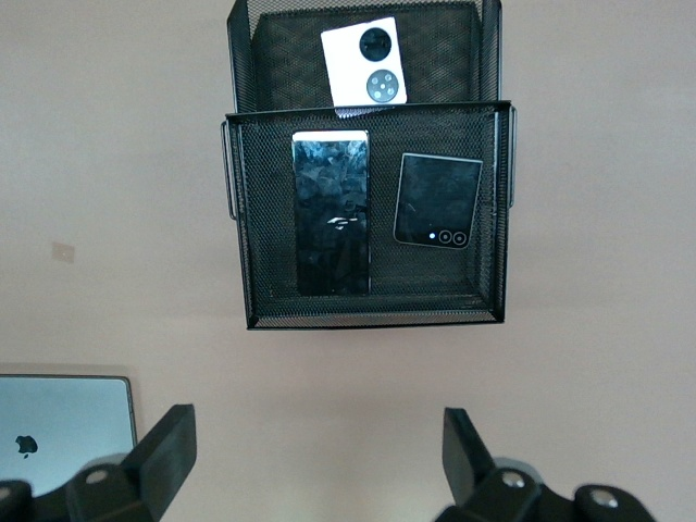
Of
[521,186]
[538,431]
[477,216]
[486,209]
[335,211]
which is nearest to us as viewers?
[335,211]

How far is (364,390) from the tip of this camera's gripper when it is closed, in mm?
434

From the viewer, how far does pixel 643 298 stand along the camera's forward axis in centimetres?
54.3

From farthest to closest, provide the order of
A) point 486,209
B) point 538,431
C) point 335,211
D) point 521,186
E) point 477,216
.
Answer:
1. point 538,431
2. point 521,186
3. point 477,216
4. point 486,209
5. point 335,211

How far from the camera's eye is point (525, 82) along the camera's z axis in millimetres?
495

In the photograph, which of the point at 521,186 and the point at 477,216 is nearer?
the point at 477,216

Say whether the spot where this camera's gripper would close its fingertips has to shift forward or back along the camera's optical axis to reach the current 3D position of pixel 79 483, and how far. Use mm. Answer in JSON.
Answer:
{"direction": "back", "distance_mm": 62}

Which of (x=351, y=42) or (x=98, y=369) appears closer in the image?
(x=351, y=42)

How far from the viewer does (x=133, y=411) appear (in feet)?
1.966

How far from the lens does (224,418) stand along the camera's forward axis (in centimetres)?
59.7

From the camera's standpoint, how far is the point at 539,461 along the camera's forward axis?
0.593 m

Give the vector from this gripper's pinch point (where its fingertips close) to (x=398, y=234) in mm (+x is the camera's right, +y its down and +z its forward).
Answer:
(55, -86, 231)

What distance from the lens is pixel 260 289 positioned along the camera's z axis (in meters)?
0.435

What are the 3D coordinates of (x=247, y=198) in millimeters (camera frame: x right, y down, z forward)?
(-100, -63, 409)

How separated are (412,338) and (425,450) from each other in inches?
6.70

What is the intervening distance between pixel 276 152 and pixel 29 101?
36.2 cm

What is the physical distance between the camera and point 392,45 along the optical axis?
41.4cm

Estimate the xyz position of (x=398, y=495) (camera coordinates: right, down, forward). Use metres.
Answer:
(0.070, 0.340, 0.611)

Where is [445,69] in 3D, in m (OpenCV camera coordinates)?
(0.111, -0.228, 0.492)

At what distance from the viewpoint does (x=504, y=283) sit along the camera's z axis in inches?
15.38

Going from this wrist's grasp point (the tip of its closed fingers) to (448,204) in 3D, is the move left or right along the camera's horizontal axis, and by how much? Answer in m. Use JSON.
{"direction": "right", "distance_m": 0.100}

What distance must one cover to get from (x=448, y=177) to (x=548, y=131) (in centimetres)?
21.3

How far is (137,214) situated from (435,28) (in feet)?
1.418

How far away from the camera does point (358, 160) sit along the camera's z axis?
0.383 m

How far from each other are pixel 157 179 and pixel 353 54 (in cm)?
29.3

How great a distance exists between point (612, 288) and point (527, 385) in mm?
169

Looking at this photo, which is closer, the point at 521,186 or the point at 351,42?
the point at 351,42
